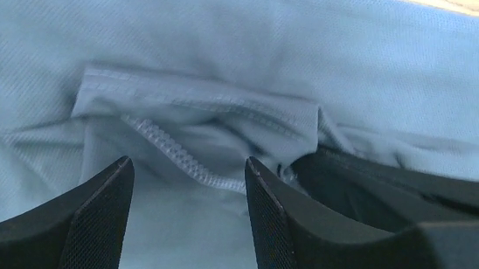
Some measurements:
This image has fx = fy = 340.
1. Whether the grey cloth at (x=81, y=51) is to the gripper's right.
Nope.
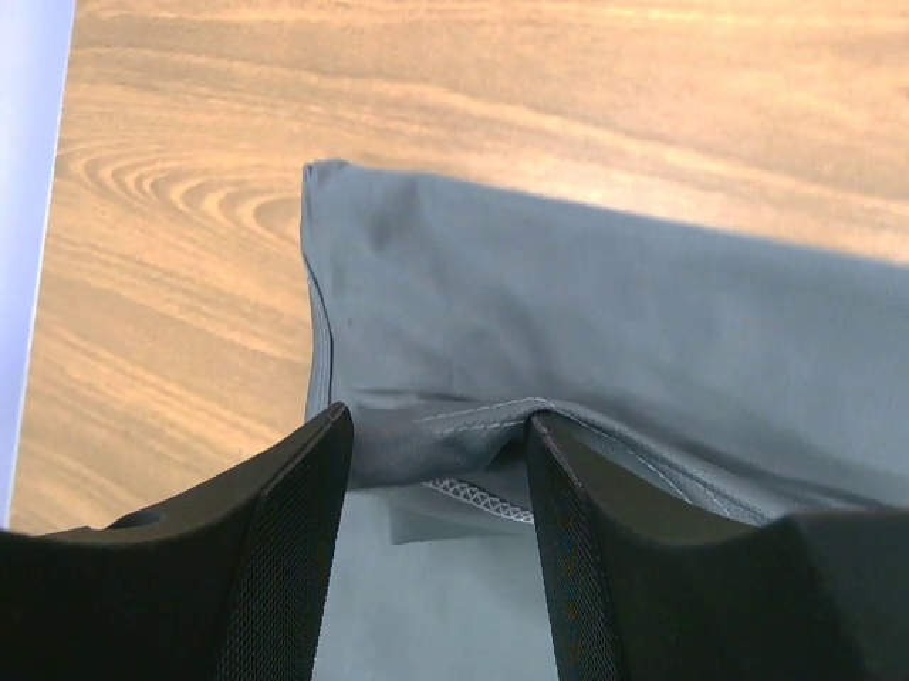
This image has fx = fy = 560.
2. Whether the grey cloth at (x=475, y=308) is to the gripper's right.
Yep.
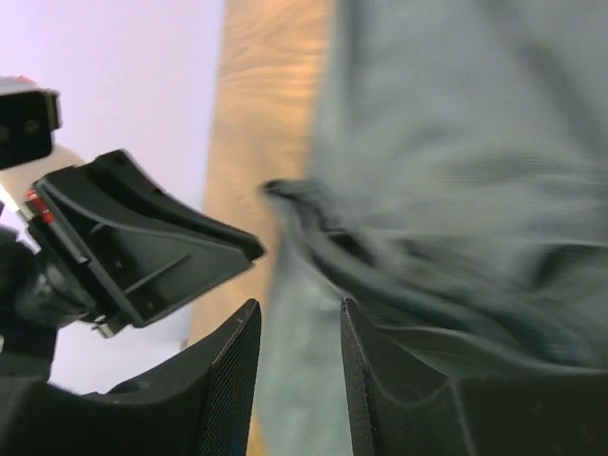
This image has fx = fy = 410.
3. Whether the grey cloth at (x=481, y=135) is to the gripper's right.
Yep.
